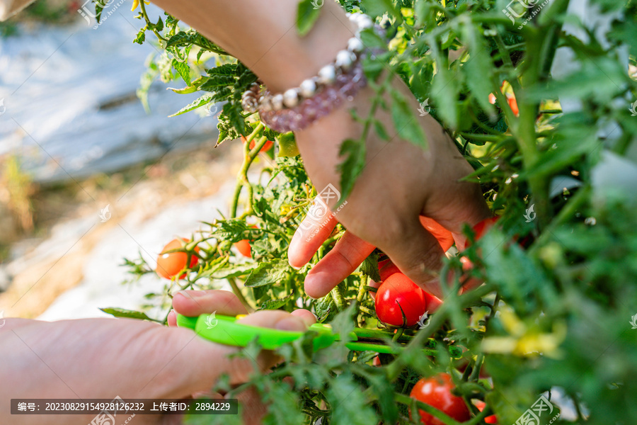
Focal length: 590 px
Looking at the picture, what's the actual width of the ripe red tomato at (400, 301)? Give it in inches. Format: JSON
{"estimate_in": 1.1}
The ripe red tomato at (400, 301) or the green pruning shears, which one's closer? Format: JSON
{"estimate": "green pruning shears"}
What's the spatial distance between the white pearl bracelet at (312, 83) and the green pruning shears at (279, 338)? Give it in inches. Format: JSON
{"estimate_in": 4.4}
What's the end-to-end length of the white pearl bracelet at (312, 83)? Give it in inches. Format: JSON
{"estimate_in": 2.7}
Tell me the distance from the camera to the purple beaded bracelet at (313, 88). Give it in inches. Format: JSON
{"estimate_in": 10.1}
How far does the purple beaded bracelet at (313, 88) extend at its longest? Give it in inches. Format: JSON
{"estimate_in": 2.6}
